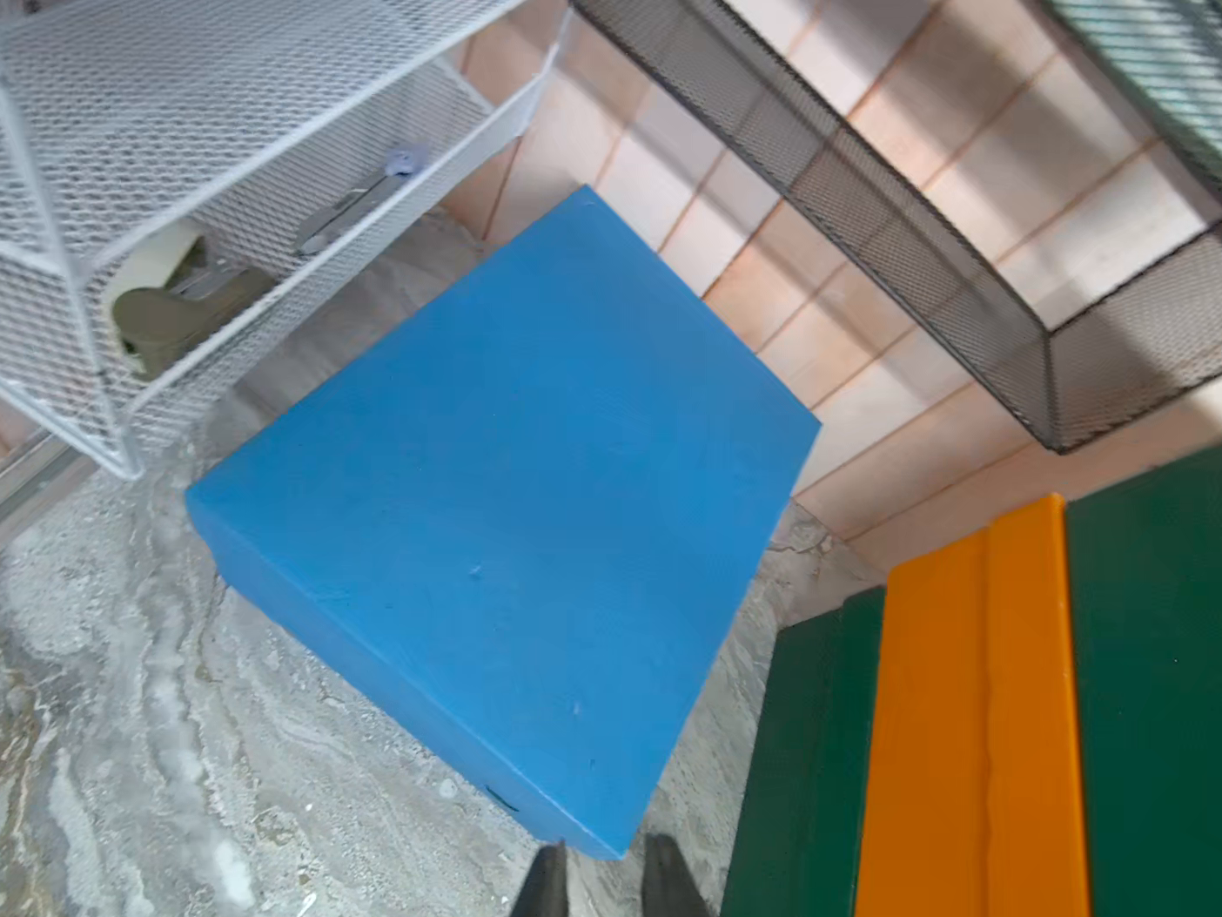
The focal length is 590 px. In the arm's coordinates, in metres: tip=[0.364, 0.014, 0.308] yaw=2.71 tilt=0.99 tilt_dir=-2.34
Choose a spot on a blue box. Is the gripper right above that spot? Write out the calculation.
Blue box: at (497, 521)
Going straight down, the gripper lands at: (375, 839)
Offset right in the picture ~ 0.023 m
Offset up in the picture ~ 0.139 m
Picture right, in the arm's axes = (cos(yaw), sin(yaw)) = (cos(2.71), sin(2.71)) = (-0.908, 0.418)
Picture up, in the arm's axes = (-sin(yaw), cos(yaw)) = (-0.418, -0.908)
Move = offset right * picture right + offset up * picture up = 0.023 * (-0.908, 0.418) + 0.139 * (-0.418, -0.908) = (-0.079, -0.117) m
Target = tip + move = (0.364, 0.014) + (-0.079, -0.117) = (0.285, -0.103) m
Distance to move = sqrt((-0.079)**2 + (-0.117)**2) = 0.141 m
Lined up (within 0.02 m)? 0.141 >= 0.02, so no
